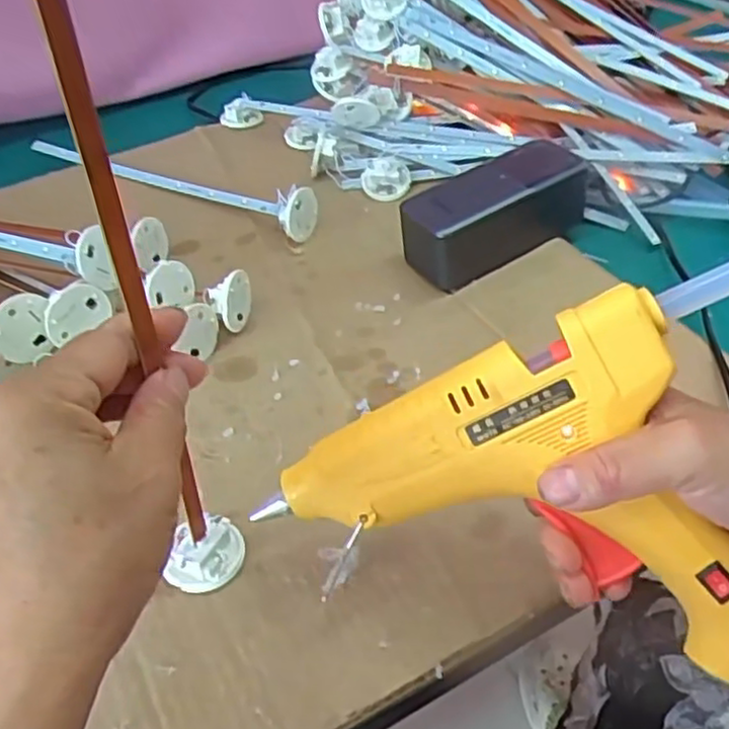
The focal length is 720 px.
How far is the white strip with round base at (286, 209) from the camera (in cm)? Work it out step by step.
Endpoints: (35, 140), (311, 235)
Real size ≈ 24.0 cm
Apparent size = √((311 − 35)² + (235 − 140)²) = 292 px
Distance = focal length × real size / apparent size = 720 × 24.0 / 292 = 59.2 cm
